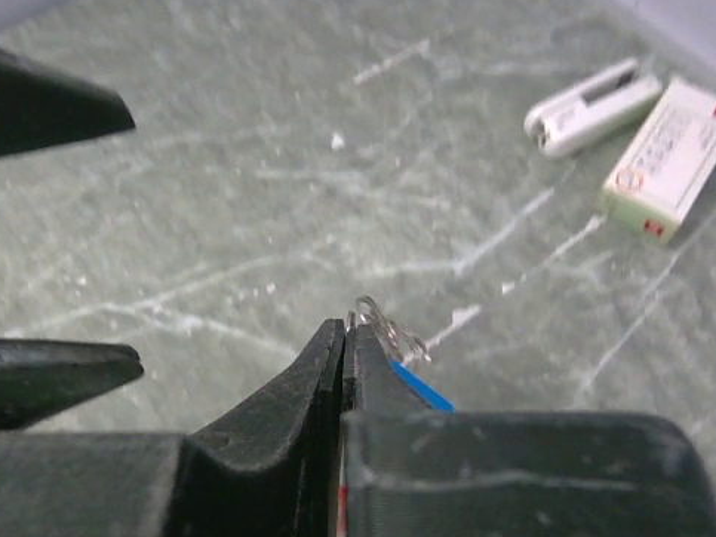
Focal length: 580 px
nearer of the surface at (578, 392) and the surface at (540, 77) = The surface at (578, 392)
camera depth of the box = 391 millimeters
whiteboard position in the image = Can't see any whiteboard
